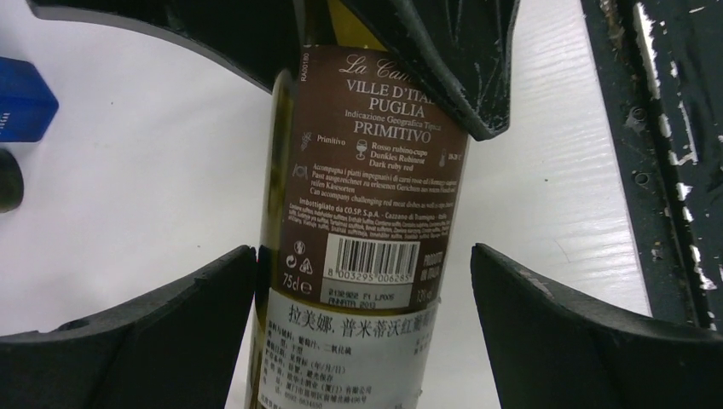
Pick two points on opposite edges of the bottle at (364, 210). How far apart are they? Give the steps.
Physical span: about 6.3 cm
Edges: (265, 201), (452, 218)
Apparent span = sqrt((452 - 265)^2 + (218 - 201)^2) = 188 px
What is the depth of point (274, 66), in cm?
15.0
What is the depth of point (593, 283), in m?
0.21
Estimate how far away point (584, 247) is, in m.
0.20
